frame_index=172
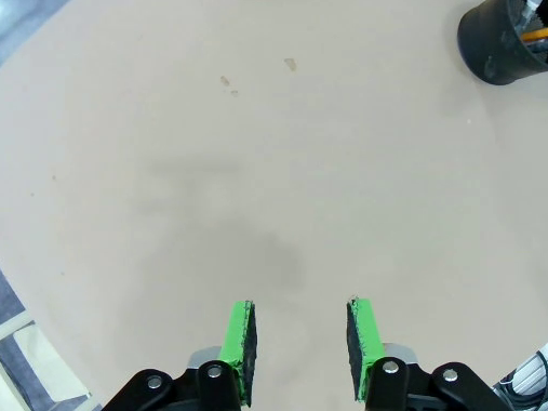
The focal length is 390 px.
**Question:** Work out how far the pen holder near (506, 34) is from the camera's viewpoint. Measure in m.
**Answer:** The pen holder near (506, 34) has a depth from the camera of 0.240 metres.

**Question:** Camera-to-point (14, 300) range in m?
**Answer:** The camera is separated from point (14, 300) by 1.235 metres.

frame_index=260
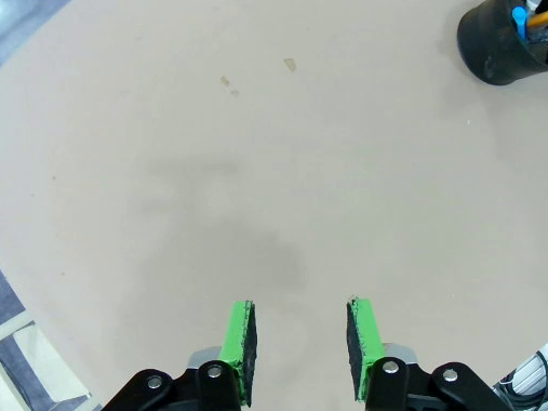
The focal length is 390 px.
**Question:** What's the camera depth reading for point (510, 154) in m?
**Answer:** The distance between the lens and point (510, 154) is 0.330 metres.

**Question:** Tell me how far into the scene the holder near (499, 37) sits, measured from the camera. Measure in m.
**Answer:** The estimated depth of the holder near (499, 37) from the camera is 0.250 metres.

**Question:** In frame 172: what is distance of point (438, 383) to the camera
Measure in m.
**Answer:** From where the picture was taken, point (438, 383) is about 0.096 metres away.

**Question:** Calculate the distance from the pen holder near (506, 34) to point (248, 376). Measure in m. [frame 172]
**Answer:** Point (248, 376) lies at a distance from the pen holder near (506, 34) of about 0.288 metres.

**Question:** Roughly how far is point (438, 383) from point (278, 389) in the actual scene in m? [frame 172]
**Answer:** The straight-line distance between point (438, 383) and point (278, 389) is 0.305 metres.

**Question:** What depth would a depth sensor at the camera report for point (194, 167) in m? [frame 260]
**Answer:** By my estimate, point (194, 167) is 0.338 metres from the camera.

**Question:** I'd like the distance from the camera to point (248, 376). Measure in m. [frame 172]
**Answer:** In camera coordinates, point (248, 376) has a depth of 0.121 metres.

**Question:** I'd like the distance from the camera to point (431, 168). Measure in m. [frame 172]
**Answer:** In camera coordinates, point (431, 168) has a depth of 0.334 metres.

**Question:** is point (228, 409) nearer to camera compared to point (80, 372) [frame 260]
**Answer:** yes

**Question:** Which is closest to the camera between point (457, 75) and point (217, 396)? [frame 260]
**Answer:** In the comparison between point (457, 75) and point (217, 396), the closer to the camera is point (217, 396).

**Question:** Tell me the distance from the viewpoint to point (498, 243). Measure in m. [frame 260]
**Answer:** The image puts point (498, 243) at a depth of 0.342 metres.

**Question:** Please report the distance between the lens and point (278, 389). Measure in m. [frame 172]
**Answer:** The camera sees point (278, 389) at a depth of 0.366 metres.

